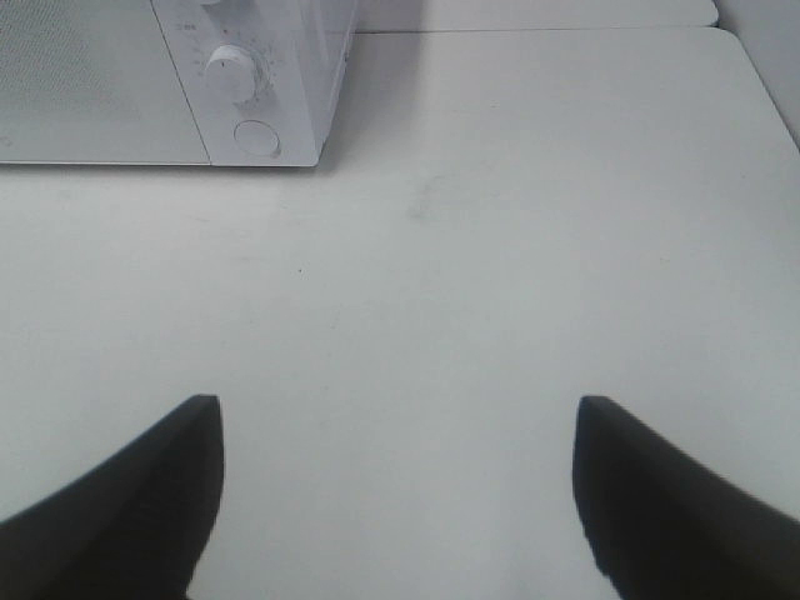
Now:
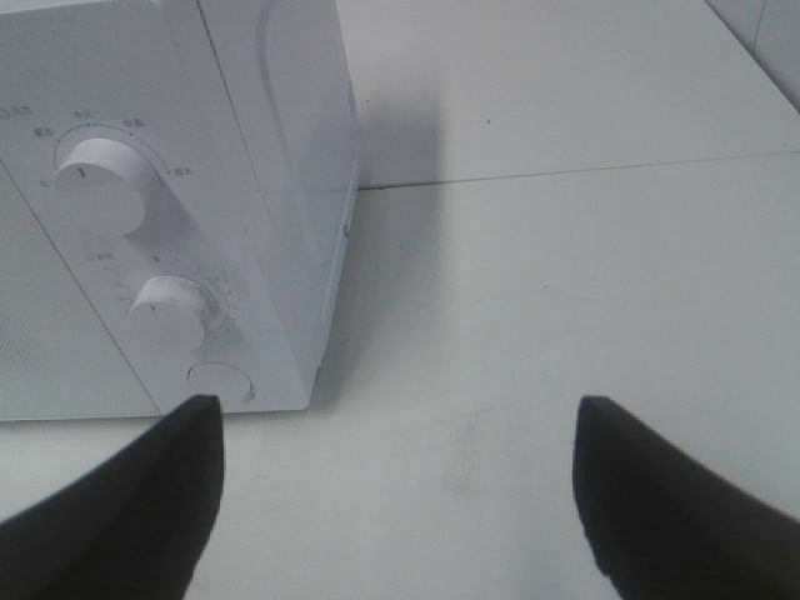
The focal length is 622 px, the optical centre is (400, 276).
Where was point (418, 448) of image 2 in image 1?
[391, 196]
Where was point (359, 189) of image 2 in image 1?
[356, 32]
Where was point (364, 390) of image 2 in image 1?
[355, 163]
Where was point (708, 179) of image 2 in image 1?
[629, 40]
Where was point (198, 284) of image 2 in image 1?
[251, 53]
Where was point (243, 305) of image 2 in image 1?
[280, 73]
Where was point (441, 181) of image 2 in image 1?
[423, 31]
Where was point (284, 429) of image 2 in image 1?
[298, 183]
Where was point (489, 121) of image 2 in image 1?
out of view
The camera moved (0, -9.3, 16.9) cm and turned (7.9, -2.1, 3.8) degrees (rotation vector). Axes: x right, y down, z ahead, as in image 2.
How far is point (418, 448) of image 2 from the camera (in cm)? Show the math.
In image 1: (391, 196)
Lens distortion: small
With the camera's turn undone = (391, 196) rotated by (-7.9, 2.1, -3.8) degrees = (411, 282)
Shift in y = 282 − 448 = -166 px
Pixels from centre = 282 − 276 = 6 px
Depth = (focal length × move down − pixels from centre × move ahead) ÷ shift = (622 × (-9.3) − 6 × 16.9) ÷ (-166) = (-5784.6 − 101.4) ÷ (-166) = -5886 ÷ (-166) = 35.5 cm
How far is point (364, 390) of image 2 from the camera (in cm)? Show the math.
In image 1: (355, 163)
Lens distortion: small
With the camera's turn undone = (355, 163) rotated by (-7.9, 2.1, -3.8) degrees = (374, 252)
Shift in y = 252 − 390 = -138 px
Pixels from centre = 252 − 276 = -24 px
Depth = (focal length × move down − pixels from centre × move ahead) ÷ shift = (622 × (-9.3) − (-24) × 16.9) ÷ (-138) = (-5784.6 − (-405.6)) ÷ (-138) = -5379 ÷ (-138) = 39.0 cm
